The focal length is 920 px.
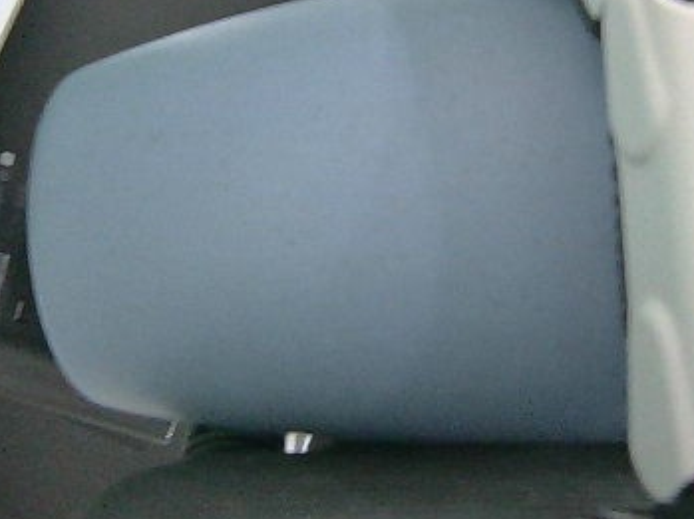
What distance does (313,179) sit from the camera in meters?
0.105

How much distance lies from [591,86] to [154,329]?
0.191 ft

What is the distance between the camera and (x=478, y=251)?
0.321ft

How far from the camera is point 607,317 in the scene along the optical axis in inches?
3.84

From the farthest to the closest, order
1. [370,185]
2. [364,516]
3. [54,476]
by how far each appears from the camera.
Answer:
[54,476], [370,185], [364,516]

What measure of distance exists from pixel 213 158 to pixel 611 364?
52 mm

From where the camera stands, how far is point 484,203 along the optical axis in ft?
0.324

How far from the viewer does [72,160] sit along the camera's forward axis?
125 mm

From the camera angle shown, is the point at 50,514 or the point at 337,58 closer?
the point at 337,58

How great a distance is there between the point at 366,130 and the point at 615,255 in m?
0.031

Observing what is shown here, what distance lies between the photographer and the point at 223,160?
111 millimetres

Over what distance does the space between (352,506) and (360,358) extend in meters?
0.021

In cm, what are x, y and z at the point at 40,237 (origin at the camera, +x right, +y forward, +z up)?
(-4.0, 12.3, 0.3)

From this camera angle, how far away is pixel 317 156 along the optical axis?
10.6cm

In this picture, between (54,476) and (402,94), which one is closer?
(402,94)

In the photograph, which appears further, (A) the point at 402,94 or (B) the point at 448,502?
(A) the point at 402,94

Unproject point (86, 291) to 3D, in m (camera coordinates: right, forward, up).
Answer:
(-0.032, 0.118, -0.004)

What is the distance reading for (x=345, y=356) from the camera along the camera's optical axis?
3.99 inches

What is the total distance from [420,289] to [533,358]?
1.4cm

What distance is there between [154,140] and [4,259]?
1.732 feet

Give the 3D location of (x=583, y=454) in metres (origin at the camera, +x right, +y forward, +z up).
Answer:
(0.025, 0.097, -0.020)

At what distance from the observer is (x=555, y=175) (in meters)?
0.097

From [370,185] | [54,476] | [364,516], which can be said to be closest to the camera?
[364,516]
